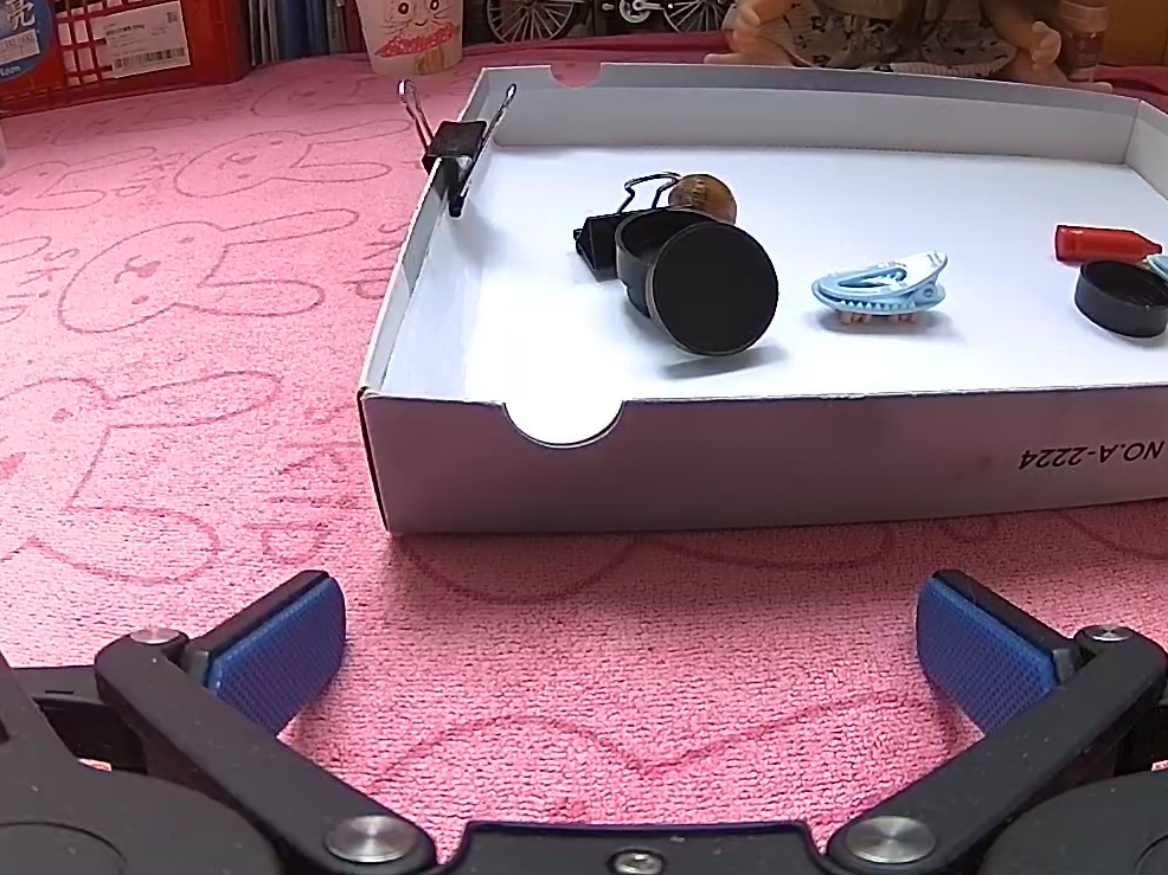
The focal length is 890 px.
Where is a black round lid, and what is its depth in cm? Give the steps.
Position in the image: (711, 277)
Edge pixels: (666, 242), (760, 335)
Size in pixels = sqrt((760 - 666)**2 + (335 - 242)**2) = 132 px
True size ~ 3.3 cm
Distance from the camera = focal length * true size / size in pixels = 890 * 3.3 / 132 = 22.2 cm
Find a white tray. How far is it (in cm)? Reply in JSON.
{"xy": [553, 443], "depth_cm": 15.8}
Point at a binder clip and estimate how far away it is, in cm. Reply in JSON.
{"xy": [454, 149], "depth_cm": 25.5}
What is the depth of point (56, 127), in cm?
44.3
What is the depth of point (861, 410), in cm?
15.7
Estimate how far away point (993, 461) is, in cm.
16.8
